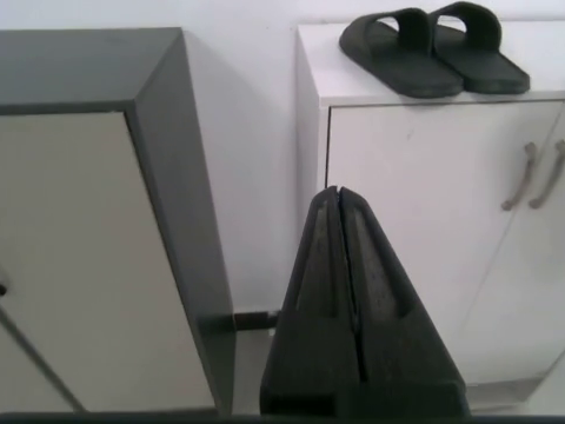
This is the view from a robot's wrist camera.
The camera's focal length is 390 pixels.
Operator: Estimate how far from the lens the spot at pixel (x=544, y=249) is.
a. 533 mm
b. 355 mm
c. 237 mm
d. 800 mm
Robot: a. 533 mm
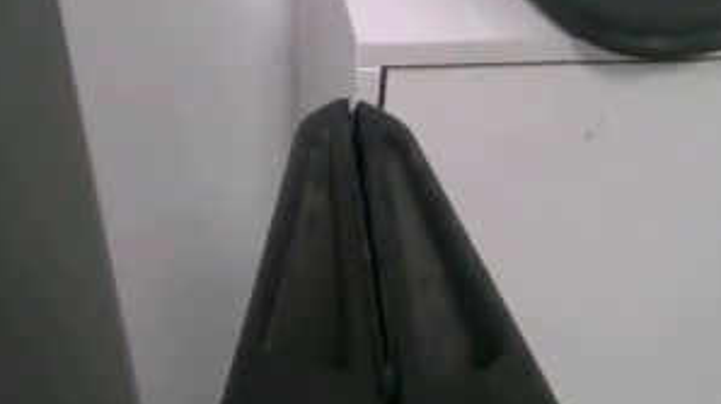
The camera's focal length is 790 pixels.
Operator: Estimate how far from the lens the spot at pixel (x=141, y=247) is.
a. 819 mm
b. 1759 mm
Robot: a. 819 mm
